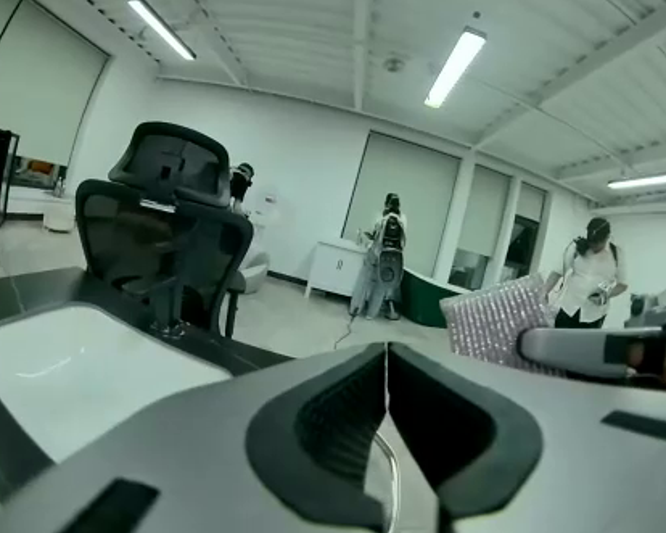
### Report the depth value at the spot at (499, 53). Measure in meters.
It's roughly 1.305 meters from the lens.

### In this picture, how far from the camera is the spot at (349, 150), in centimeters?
339.1 centimeters from the camera.

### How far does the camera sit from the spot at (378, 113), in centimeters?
Depth: 309.2 centimeters.

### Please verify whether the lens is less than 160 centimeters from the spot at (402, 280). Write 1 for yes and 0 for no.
0

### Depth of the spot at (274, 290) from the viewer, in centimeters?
About 314.2 centimeters.

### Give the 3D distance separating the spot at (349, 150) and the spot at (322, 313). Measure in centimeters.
I get 236.2 centimeters.

